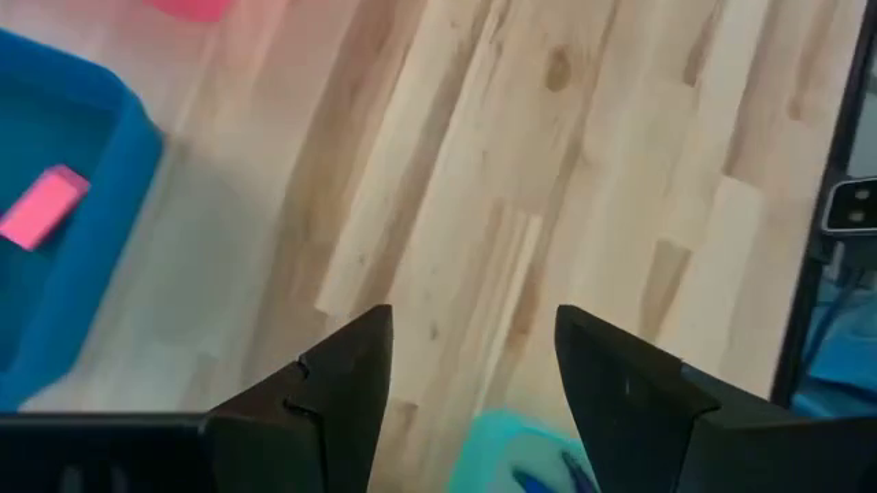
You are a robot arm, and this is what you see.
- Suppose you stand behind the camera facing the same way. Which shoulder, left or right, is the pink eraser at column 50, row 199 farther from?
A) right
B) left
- A) right
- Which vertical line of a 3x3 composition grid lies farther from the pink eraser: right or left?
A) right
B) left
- A) right
